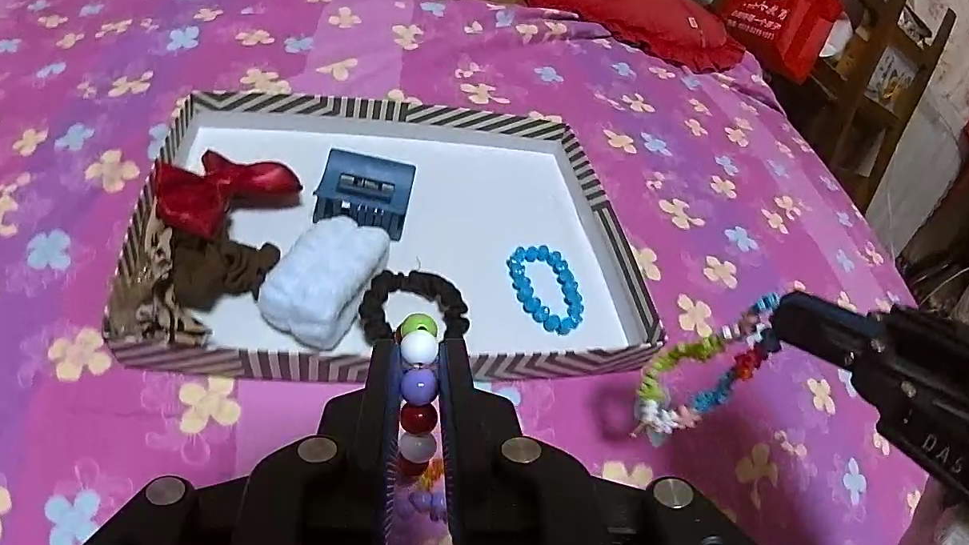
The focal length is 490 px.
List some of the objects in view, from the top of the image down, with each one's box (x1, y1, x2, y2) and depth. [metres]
1. striped cardboard box: [103, 92, 665, 383], 0.222 m
2. red satin bow: [154, 150, 302, 239], 0.277 m
3. brown scrunchie: [172, 228, 281, 311], 0.260 m
4. blue beaded bracelet: [507, 246, 583, 335], 0.319 m
5. black scrunchie: [359, 270, 470, 344], 0.273 m

